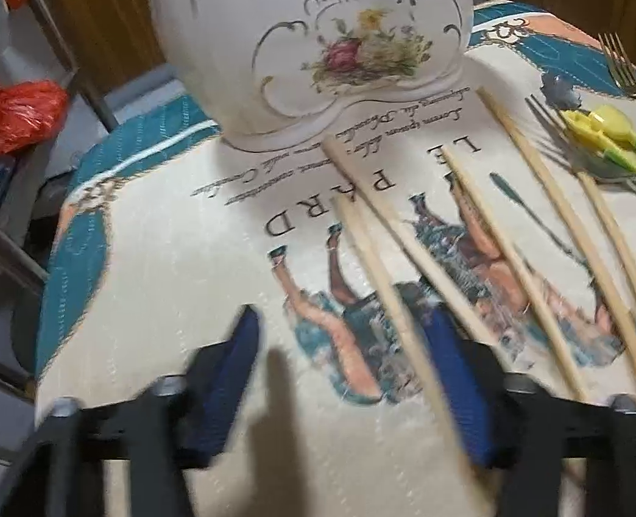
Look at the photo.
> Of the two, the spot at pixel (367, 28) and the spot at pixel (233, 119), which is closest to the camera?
The spot at pixel (367, 28).
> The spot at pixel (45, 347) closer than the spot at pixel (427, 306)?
No.
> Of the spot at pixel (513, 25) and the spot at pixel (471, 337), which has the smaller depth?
The spot at pixel (471, 337).
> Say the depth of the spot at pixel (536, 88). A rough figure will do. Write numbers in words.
Eighteen centimetres.
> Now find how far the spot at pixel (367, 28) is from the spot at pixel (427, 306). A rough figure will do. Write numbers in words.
Thirteen centimetres.
